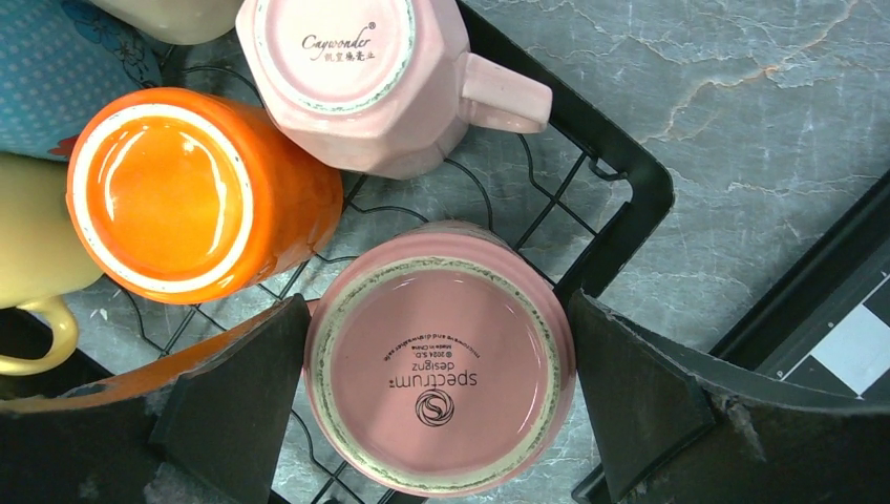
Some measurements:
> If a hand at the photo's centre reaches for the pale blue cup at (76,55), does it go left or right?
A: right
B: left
B: left
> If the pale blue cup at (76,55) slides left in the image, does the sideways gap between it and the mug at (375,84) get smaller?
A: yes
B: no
B: no
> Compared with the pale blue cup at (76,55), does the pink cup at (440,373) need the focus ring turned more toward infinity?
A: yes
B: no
B: no
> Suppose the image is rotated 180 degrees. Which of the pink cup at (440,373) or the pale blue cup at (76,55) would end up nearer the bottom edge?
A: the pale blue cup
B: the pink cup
A: the pale blue cup
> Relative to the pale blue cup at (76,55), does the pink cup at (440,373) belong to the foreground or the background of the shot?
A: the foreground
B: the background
A: the foreground
